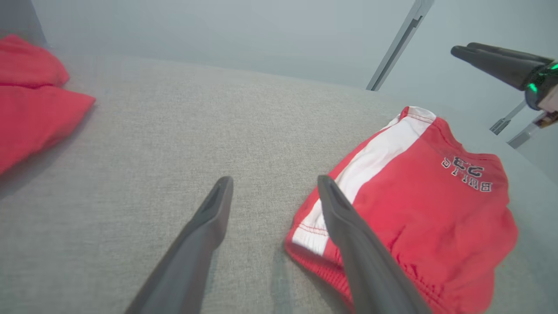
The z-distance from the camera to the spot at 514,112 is 107.1 cm.
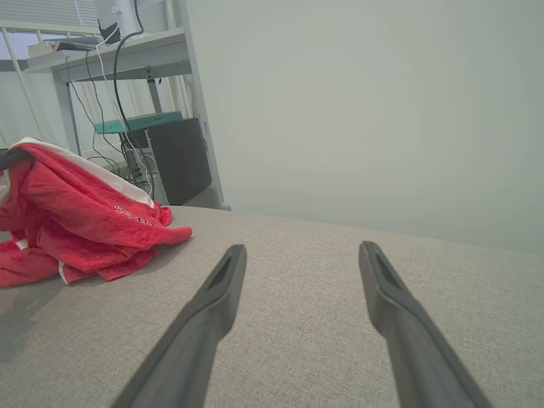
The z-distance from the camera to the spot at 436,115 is 55.7 cm.
